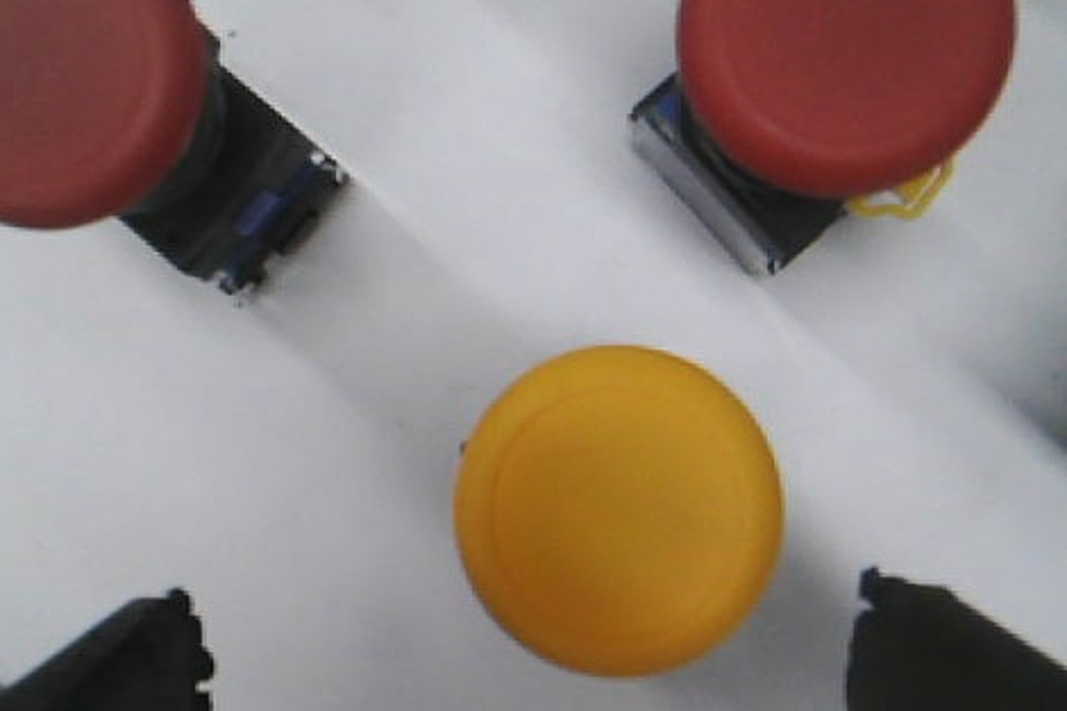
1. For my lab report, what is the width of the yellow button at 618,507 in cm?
~3.8 cm
